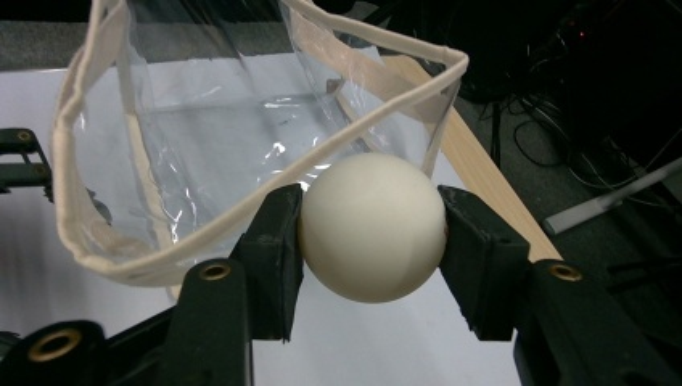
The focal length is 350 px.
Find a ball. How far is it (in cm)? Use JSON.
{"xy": [372, 224], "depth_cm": 8.0}
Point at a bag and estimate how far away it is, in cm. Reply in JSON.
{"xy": [188, 132], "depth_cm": 36.6}
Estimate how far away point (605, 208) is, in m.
1.418
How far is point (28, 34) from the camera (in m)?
1.162
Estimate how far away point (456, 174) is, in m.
0.449
